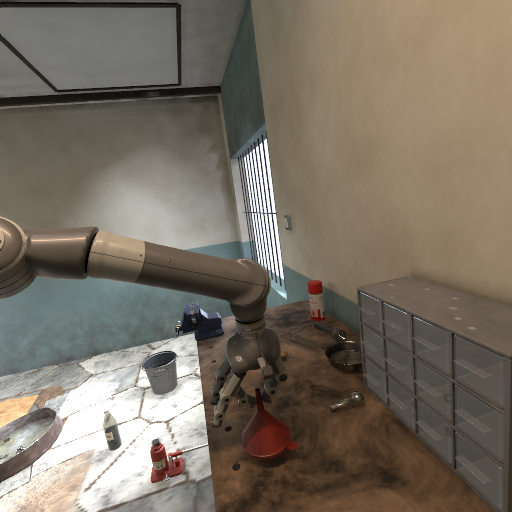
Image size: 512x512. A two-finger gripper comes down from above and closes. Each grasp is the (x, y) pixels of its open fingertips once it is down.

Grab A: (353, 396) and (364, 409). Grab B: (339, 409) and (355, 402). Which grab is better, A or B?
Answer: A

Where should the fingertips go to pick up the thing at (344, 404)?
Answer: [[338, 400], [348, 415]]

